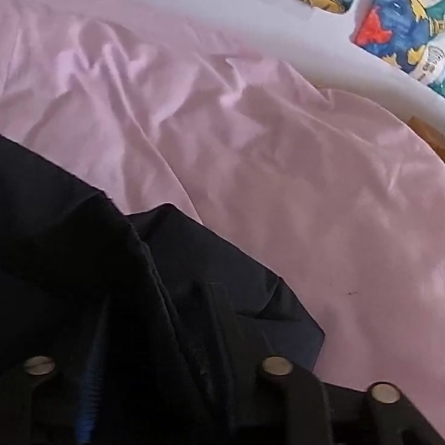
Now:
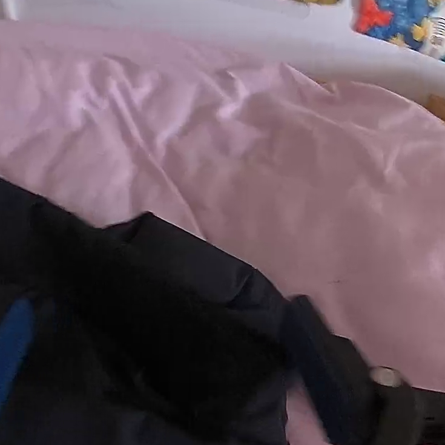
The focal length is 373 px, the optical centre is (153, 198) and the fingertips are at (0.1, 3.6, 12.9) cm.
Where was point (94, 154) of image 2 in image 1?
[83, 125]
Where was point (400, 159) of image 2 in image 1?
[400, 178]
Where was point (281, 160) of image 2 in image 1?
[284, 160]
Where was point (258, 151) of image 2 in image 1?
[259, 147]
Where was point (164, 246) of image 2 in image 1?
[193, 244]
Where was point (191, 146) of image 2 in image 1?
[189, 130]
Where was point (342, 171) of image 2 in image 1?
[348, 181]
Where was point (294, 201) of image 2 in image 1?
[302, 206]
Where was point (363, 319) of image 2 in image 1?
[376, 334]
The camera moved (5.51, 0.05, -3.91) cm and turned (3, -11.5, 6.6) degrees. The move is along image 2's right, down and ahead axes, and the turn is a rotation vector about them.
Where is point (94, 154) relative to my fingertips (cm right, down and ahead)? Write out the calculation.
In image 1: (83, 125)
Lens distortion: small
Without the rotation = (83, 125) rotated by (-3, 11.5, -6.6) degrees = (152, 150)
Shift in x = 152 - 94 = 58 px
Pixels from centre = 152 - 153 = -1 px
Depth = (focal length × move right - pixels from centre × move ahead) / shift = (373 × 5.51 - (-1) × (-3.91)) / 58 = (2055.23 - 3.91) / 58 = 2051.32 / 58 = 35.4 cm
Right of the camera = (x - centre x) × depth / focal length = (94 - 153) × 35.4 / 373 = -5.6 cm
Down from the camera = (y - centre y) × depth / focal length = (154 - 198) × 35.4 / 373 = -4.2 cm
From the fingertips = (right, down, depth) - fingertips = (-5.6, -4.2, 35.4) - (0.1, 3.6, 12.9) = (-5.7, -7.8, 22.5) cm
Would the fingertips close on that exact spot? no
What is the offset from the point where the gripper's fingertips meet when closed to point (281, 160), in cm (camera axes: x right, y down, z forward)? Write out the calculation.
In image 1: (284, 160)
Lens distortion: small
Without the rotation = (284, 160) rotated by (-3, 11.5, -6.6) degrees = (370, 156)
Shift in x = 370 - 281 = 89 px
Pixels from centre = 370 - 153 = 217 px
Depth = (focal length × move right - pixels from centre × move ahead) / shift = (373 × 5.51 - 217 × (-3.91)) / 89 = (2055.23 - (-848.47)) / 89 = 2903.7 / 89 = 32.6 cm
Right of the camera ≈ 11.7 cm
Down from the camera ≈ -3.5 cm
From the fingertips = (right, down, depth) - fingertips = (11.7, -3.5, 32.6) - (0.1, 3.6, 12.9) = (11.6, -7.1, 19.7) cm
Would the fingertips close on that exact spot? no
